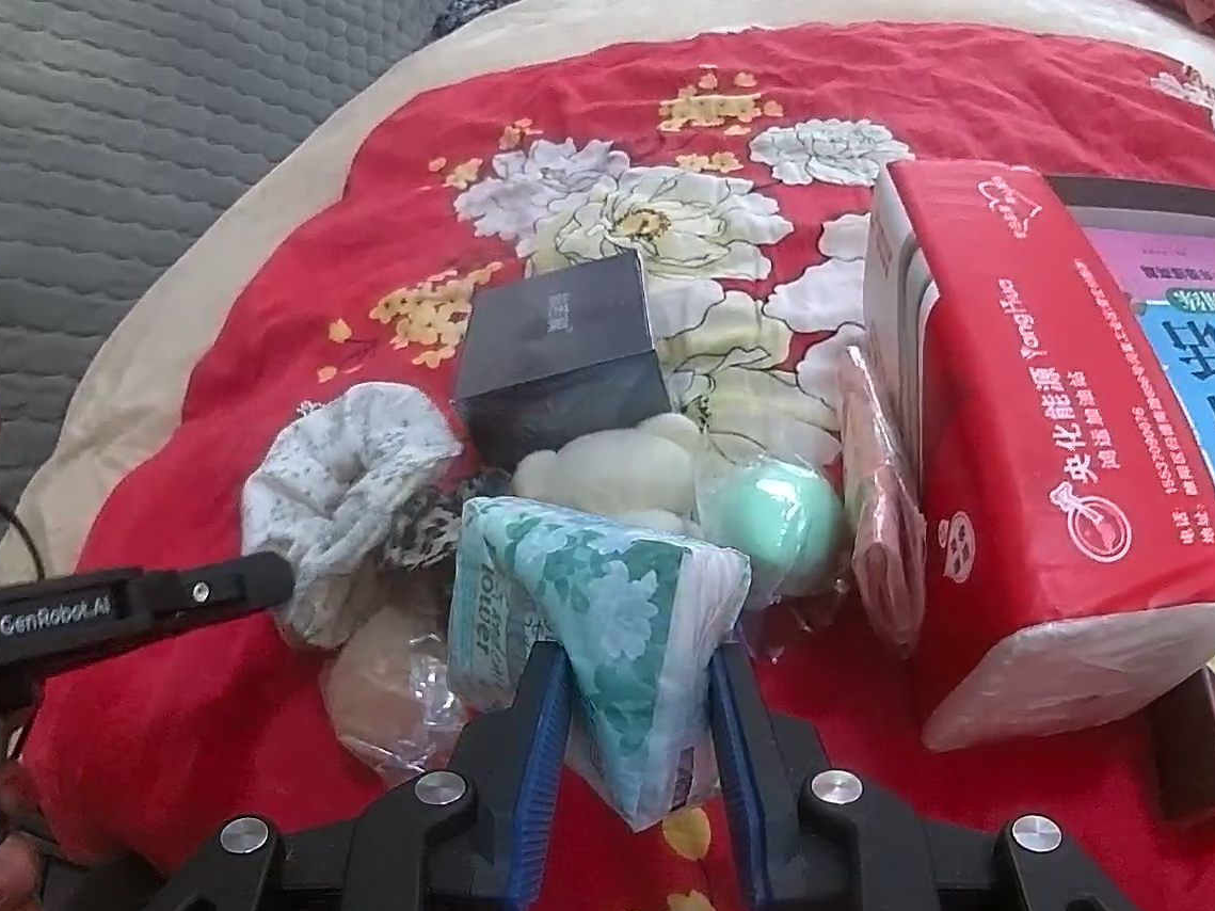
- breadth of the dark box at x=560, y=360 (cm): 7.1
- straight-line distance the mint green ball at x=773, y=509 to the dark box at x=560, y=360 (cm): 9.1
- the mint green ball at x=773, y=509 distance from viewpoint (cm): 18.2
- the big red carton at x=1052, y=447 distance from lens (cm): 12.8
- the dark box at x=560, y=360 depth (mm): 221
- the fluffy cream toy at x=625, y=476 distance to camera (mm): 219
